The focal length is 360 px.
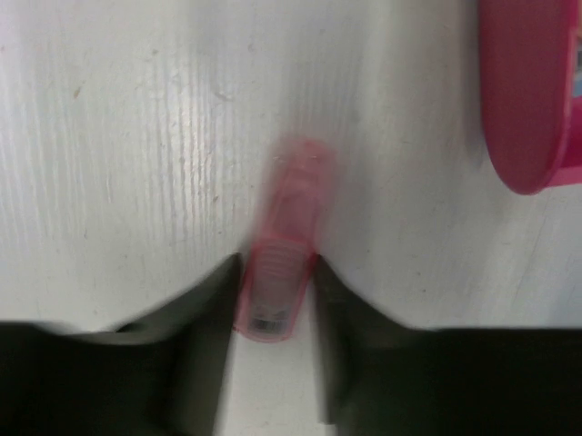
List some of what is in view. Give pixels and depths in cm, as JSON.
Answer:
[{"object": "pink drawer", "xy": [532, 92], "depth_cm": 9.1}, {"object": "pink capsule", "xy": [284, 238], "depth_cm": 14.2}]

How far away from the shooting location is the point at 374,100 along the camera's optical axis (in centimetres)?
12.5

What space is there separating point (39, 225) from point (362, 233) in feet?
0.446

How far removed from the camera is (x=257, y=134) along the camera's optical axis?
0.431 feet

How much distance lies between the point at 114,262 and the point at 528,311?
7.03 inches

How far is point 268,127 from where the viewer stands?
0.428ft

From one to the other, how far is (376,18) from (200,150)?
7.6cm

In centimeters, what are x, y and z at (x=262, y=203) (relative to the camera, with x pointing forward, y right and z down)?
(14.0, -1.1, -0.8)

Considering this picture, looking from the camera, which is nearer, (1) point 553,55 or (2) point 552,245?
(1) point 553,55

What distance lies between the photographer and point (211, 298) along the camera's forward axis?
3.79 inches

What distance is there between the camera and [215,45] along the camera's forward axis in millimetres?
122

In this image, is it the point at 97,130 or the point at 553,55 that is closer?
the point at 553,55

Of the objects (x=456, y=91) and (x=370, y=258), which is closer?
(x=456, y=91)

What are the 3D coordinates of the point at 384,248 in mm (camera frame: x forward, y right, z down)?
(143, 37, 10)

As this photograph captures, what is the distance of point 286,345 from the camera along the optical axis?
0.535ft

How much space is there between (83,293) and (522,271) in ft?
0.622

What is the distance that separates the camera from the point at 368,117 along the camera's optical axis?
0.127m

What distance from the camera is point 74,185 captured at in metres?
0.143
